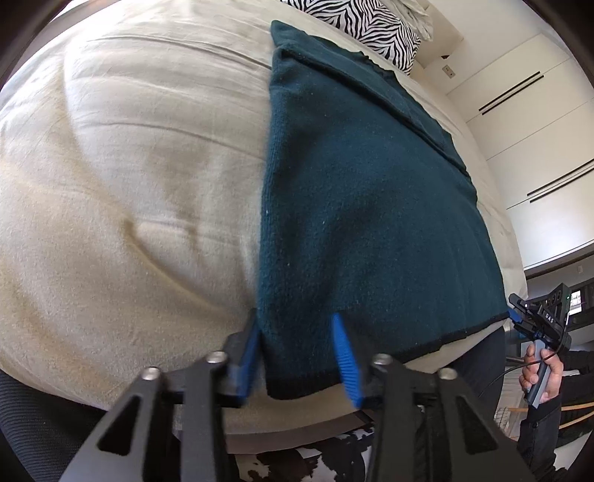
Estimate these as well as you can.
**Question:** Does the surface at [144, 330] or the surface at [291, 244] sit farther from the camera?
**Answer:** The surface at [291, 244].

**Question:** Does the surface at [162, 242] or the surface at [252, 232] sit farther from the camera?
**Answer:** The surface at [252, 232].

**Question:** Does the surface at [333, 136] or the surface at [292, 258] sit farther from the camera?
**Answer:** The surface at [333, 136].

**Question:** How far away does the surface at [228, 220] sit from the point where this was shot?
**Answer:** 119 millimeters.

